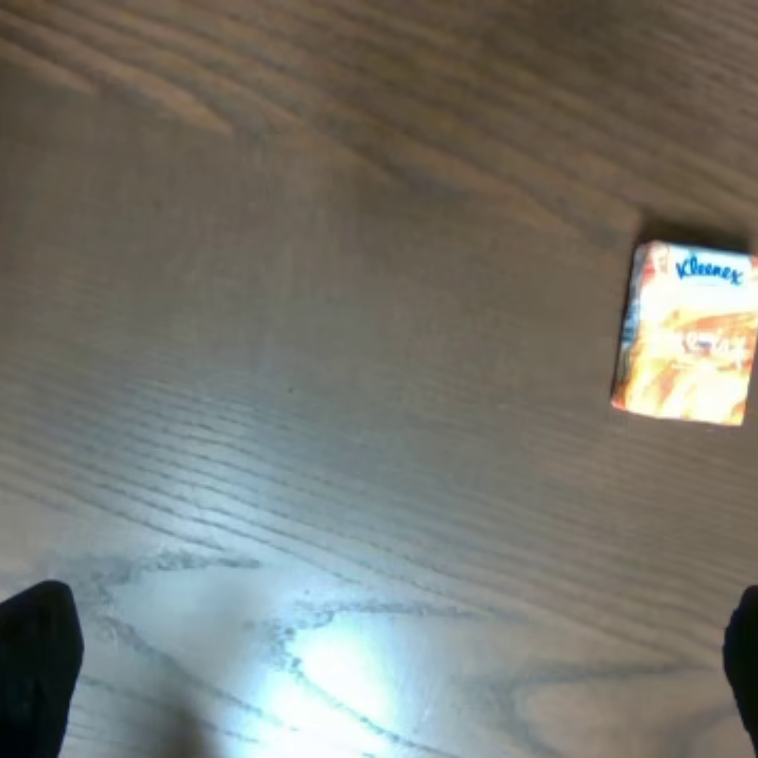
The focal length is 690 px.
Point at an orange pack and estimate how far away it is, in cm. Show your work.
Position in the image: (700, 287)
Endpoints: (676, 418), (705, 250)
Size in the image = √((705 - 676)² + (418 - 250)²) = 170 px
True size ≈ 7.4 cm
Depth = focal length · true size / size in the image = 690 · 7.4 / 170 = 30.0 cm
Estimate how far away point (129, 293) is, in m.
0.299
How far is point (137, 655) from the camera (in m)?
0.319
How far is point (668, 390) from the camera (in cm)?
29.9
